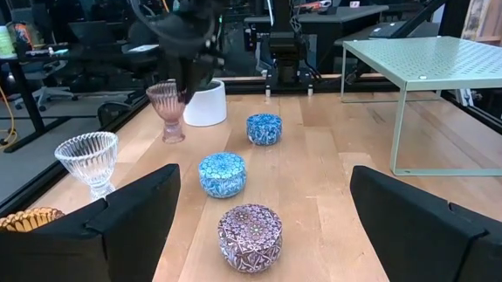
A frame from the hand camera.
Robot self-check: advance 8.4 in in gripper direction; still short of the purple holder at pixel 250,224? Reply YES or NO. NO
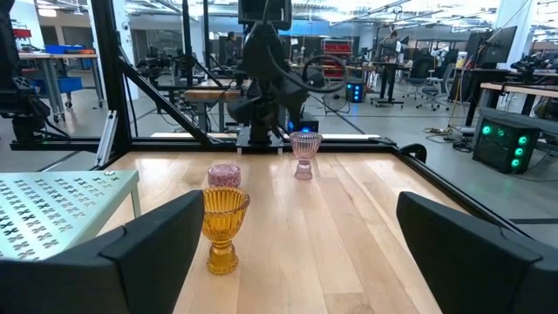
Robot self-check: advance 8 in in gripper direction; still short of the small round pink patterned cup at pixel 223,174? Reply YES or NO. YES
